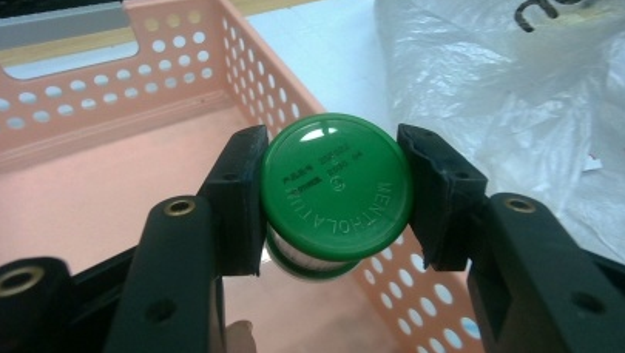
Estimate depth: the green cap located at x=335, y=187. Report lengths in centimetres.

9.3 cm

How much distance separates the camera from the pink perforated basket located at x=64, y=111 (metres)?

0.240 m

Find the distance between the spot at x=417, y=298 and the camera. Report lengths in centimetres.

15.0 cm

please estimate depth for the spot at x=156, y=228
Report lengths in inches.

2.7 in

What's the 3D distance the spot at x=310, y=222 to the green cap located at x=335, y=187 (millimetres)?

12 mm

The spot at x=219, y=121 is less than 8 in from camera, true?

No

